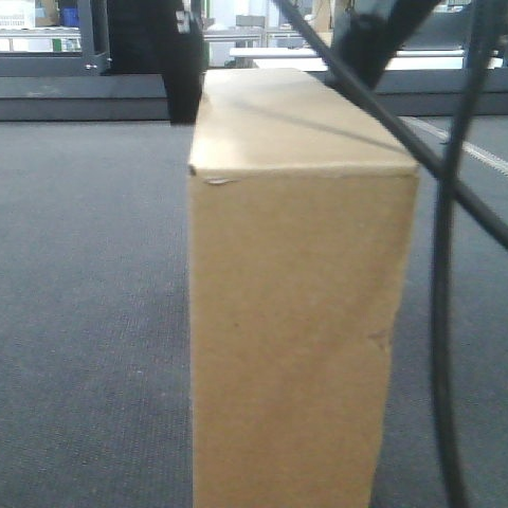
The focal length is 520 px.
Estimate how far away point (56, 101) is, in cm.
95.8
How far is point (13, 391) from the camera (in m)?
0.286
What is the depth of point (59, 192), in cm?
61.9
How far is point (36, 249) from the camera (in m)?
0.470
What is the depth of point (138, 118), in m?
0.966
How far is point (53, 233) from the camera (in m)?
0.502
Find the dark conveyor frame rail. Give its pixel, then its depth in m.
(104, 96), 0.949 m
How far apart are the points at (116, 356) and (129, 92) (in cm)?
72.4
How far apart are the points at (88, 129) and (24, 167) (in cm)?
27.1
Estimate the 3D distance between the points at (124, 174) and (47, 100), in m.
0.371
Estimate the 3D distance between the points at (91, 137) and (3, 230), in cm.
45.1
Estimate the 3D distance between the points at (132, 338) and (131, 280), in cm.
8.2
